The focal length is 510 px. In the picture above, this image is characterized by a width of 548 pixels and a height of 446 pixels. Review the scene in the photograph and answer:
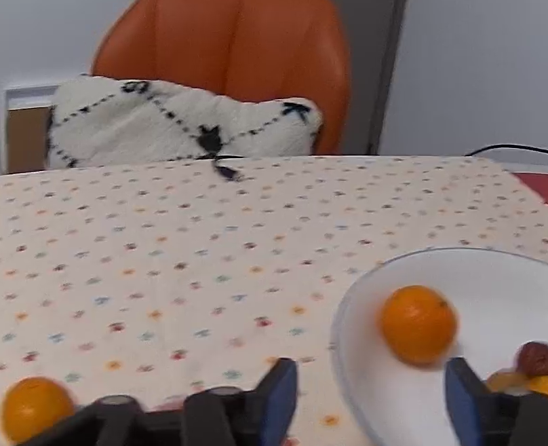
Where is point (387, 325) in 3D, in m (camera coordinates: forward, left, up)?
(0.256, -0.059, -0.054)

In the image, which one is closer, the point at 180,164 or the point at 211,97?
the point at 180,164

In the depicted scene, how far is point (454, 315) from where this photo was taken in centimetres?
25.3

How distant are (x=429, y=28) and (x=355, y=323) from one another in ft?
4.983

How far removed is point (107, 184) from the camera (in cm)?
44.8

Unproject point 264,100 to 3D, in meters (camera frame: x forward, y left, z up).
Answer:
(0.901, 0.022, 0.222)

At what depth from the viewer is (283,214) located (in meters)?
0.420

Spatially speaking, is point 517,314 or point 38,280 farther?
point 38,280

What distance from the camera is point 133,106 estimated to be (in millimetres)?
794

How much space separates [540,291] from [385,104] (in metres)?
1.656

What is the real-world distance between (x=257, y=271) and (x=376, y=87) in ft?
5.308

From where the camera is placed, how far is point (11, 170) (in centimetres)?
151.4

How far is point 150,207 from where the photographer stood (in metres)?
0.417

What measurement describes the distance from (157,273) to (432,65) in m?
1.432

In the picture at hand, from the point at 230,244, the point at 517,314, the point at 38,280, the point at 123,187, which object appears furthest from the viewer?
the point at 123,187

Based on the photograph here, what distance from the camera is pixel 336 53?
82.0cm

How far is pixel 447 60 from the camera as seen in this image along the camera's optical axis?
4.744 feet

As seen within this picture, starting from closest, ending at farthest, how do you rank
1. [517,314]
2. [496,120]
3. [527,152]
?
[517,314]
[527,152]
[496,120]

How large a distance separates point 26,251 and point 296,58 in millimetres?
642

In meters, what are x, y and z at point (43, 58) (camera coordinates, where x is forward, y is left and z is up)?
(1.478, 0.776, 0.533)

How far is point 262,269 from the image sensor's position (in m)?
0.347

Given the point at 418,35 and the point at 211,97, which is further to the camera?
the point at 418,35

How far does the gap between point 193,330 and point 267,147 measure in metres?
0.540
